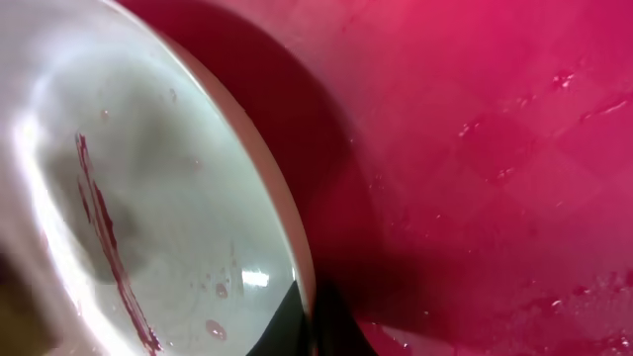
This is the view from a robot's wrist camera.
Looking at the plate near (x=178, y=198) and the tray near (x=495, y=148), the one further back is the plate.
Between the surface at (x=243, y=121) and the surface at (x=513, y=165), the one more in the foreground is the surface at (x=513, y=165).
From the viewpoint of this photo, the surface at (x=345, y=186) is 85 mm away.
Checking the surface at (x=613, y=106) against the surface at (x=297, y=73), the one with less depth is the surface at (x=613, y=106).
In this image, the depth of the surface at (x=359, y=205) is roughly 85 mm.
